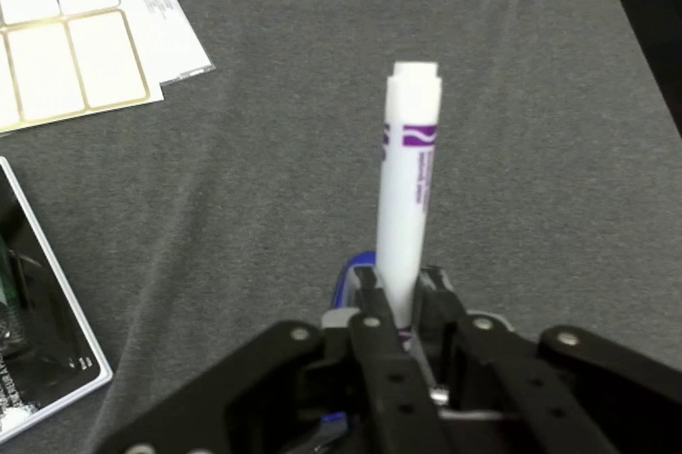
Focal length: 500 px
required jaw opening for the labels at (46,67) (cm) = 4.8
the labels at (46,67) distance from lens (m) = 0.431
